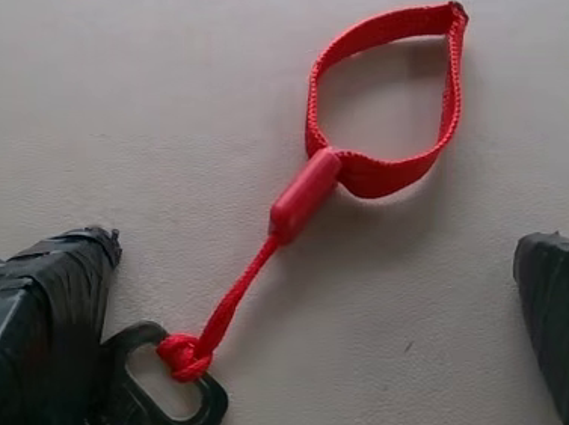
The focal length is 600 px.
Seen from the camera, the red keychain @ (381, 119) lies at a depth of 12 centimetres.
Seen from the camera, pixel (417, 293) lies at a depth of 10 centimetres.
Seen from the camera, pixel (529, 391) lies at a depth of 10 centimetres.
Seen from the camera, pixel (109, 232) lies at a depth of 11 centimetres.
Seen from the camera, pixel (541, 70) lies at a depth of 13 centimetres.
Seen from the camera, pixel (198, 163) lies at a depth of 12 centimetres.
